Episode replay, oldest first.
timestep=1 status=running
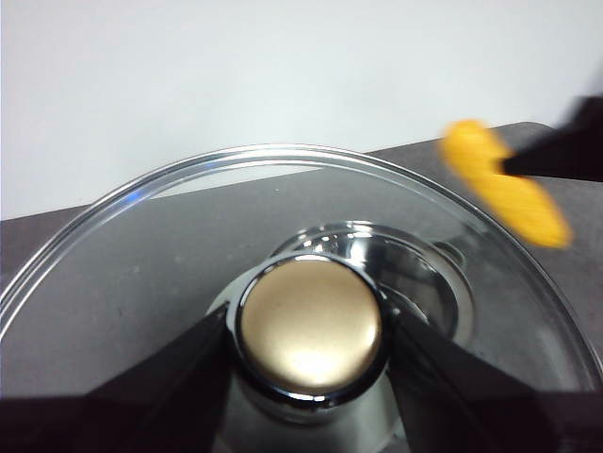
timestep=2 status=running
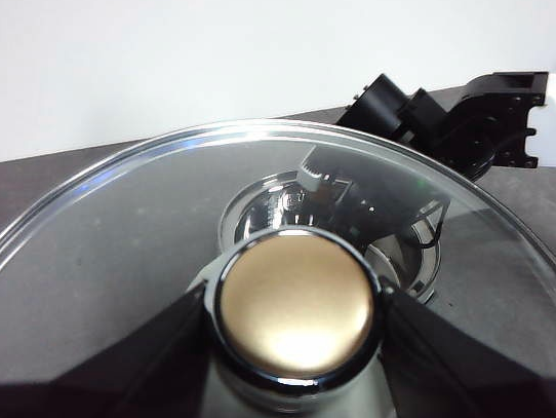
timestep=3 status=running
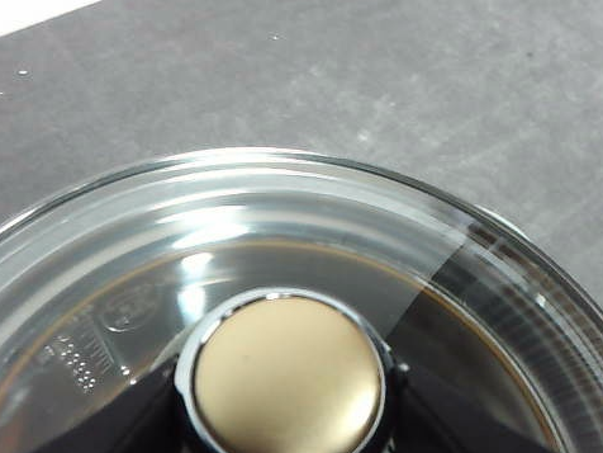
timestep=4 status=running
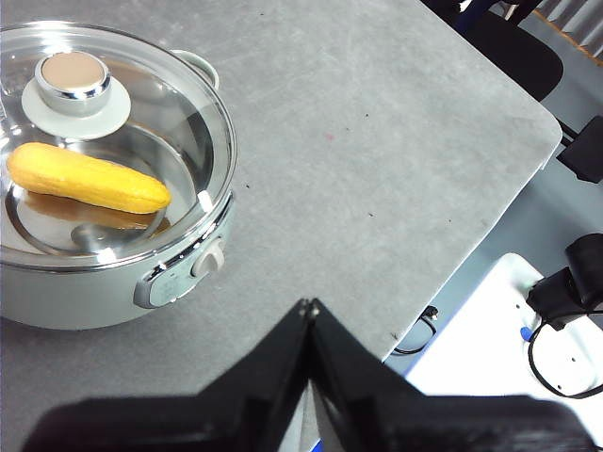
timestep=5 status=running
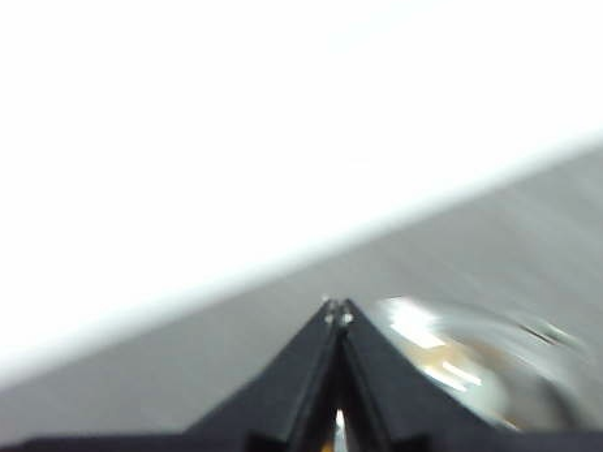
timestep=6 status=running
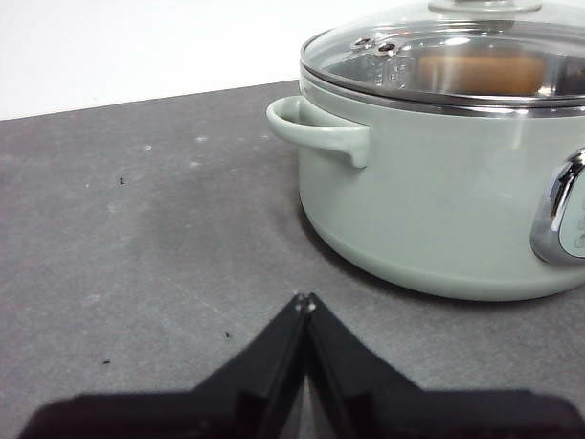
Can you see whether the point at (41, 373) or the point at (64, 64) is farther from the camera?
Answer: The point at (64, 64)
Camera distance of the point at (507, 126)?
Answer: ~20.2 cm
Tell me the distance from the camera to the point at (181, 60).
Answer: ~69.3 cm
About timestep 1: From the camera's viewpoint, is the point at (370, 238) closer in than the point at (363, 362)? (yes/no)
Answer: No
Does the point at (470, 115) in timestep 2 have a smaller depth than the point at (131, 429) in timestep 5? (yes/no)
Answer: Yes
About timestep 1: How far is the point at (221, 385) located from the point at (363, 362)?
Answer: ~3.8 cm
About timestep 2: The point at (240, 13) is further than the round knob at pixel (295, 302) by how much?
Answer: ~67.3 cm
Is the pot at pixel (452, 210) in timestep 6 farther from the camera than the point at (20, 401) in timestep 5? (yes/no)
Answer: No
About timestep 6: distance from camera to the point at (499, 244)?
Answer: ~23.4 cm
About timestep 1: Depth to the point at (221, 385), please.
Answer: ~10.9 cm
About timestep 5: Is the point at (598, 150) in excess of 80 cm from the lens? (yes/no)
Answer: Yes
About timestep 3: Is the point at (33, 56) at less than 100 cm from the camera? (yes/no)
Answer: Yes
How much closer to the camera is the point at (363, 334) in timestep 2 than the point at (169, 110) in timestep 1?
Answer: 63.4 cm
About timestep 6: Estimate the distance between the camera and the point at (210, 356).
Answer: ~26.2 cm
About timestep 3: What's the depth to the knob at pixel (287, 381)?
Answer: ~10.6 cm
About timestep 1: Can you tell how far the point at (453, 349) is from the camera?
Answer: ~9.7 cm
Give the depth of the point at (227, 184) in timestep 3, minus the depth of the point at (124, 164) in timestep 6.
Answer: -28.0 cm
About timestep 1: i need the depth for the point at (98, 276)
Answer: ~66.1 cm
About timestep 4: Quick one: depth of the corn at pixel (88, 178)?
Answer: ~36.8 cm
